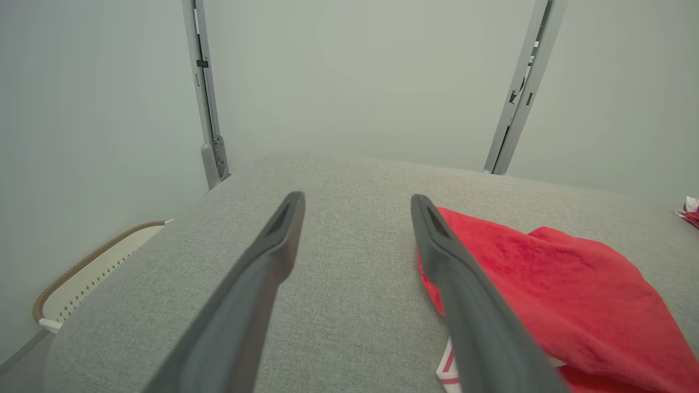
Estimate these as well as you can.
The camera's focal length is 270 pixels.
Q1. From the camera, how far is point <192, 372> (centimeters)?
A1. approximately 5.0 centimeters

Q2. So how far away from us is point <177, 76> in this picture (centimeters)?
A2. approximately 73.0 centimeters

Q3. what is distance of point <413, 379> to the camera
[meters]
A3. approximately 0.209 meters

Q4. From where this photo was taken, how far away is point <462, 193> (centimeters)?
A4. approximately 44.3 centimeters

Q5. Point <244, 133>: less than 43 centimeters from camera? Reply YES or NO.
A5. NO

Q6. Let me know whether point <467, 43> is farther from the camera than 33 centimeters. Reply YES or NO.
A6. YES

